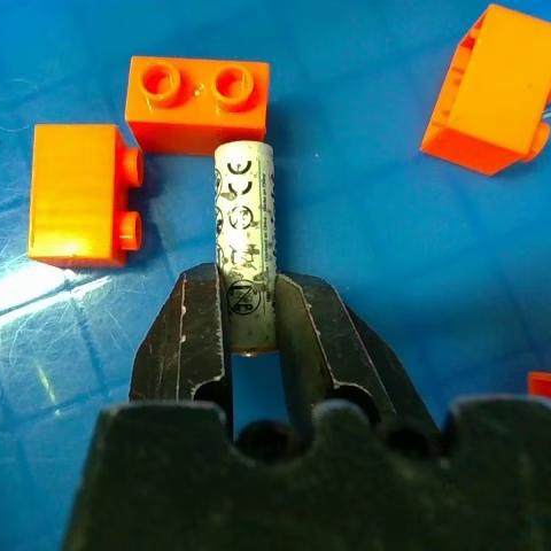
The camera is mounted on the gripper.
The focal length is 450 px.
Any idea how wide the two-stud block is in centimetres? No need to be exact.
2 centimeters.
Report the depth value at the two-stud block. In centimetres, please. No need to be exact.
10 centimeters.
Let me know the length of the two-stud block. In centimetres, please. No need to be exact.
3 centimeters.
